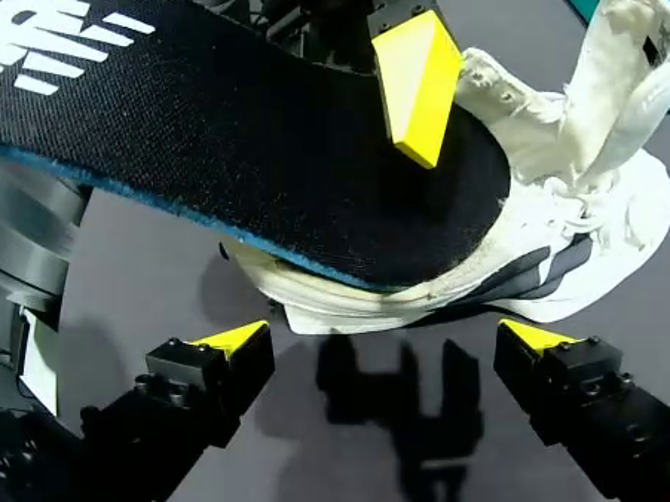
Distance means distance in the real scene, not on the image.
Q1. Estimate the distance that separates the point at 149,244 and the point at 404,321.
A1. 21.9 cm

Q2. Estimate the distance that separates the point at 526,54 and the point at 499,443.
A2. 36.0 cm

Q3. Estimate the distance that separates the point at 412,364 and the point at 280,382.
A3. 8.3 cm

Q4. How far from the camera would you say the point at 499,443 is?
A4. 14.8 cm

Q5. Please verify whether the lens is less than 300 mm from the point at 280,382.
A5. yes

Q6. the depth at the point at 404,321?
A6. 17.7 cm

